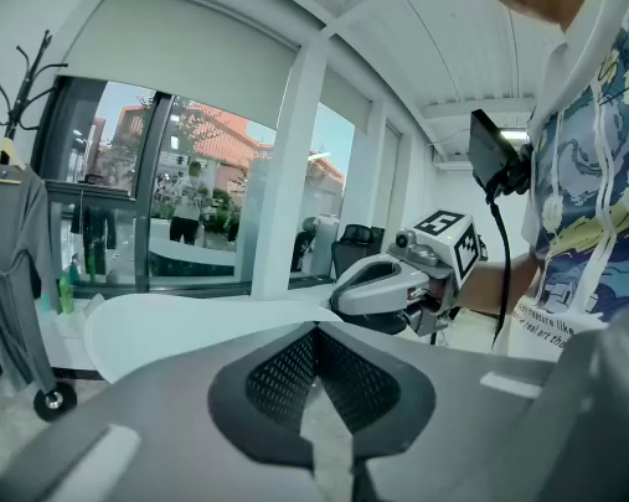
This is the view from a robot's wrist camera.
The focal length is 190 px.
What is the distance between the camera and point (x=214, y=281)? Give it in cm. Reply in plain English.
In this image, the depth of point (x=214, y=281) is roughly 135.5cm.
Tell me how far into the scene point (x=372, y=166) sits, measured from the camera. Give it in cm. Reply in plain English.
Point (x=372, y=166) appears at a camera distance of 168.1cm.
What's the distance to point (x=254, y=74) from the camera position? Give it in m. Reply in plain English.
In camera coordinates, point (x=254, y=74) has a depth of 0.946m.
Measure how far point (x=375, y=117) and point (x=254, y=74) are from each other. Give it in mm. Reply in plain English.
Taking depth into account, point (x=375, y=117) and point (x=254, y=74) are 1265mm apart.
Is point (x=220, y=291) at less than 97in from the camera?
yep
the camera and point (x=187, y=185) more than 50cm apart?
yep
